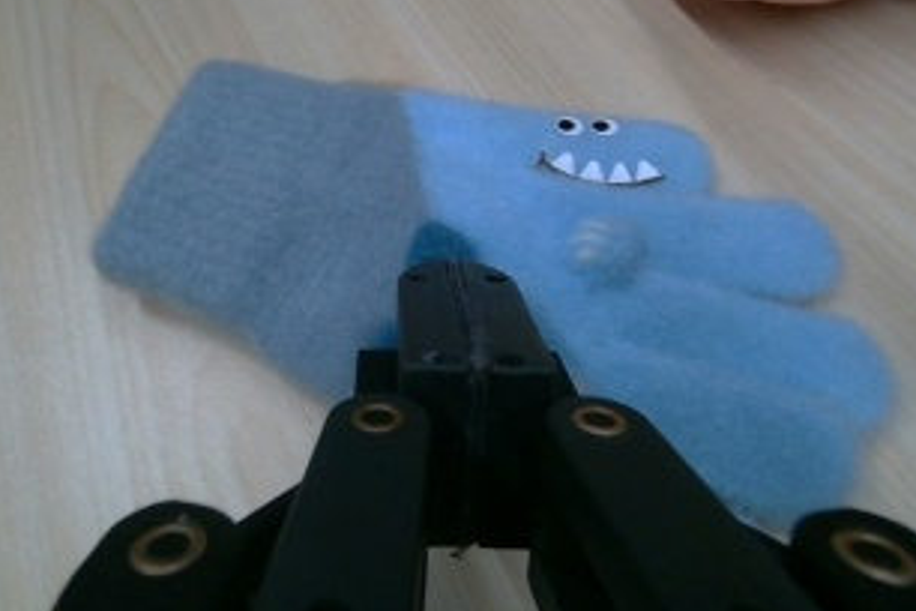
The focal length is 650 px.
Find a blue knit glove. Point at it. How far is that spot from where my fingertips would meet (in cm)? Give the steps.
Where the fingertips would meet: pixel (436, 301), depth ≈ 11.2 cm
Blue knit glove: pixel (309, 181), depth ≈ 13.0 cm
Forward = object depth - fingertip depth = 13.0 - 11.2 = 1.8 cm
Right of the fingertips ≈ -2.4 cm
Down from the fingertips ≈ -2.3 cm
Straight-line distance = √(forward² + right² + down²) = √(1.8² + (-2.4)² + (-2.3)²) = 3.8 cm
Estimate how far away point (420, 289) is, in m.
0.09
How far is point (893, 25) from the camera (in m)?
0.14
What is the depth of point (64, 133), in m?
0.16
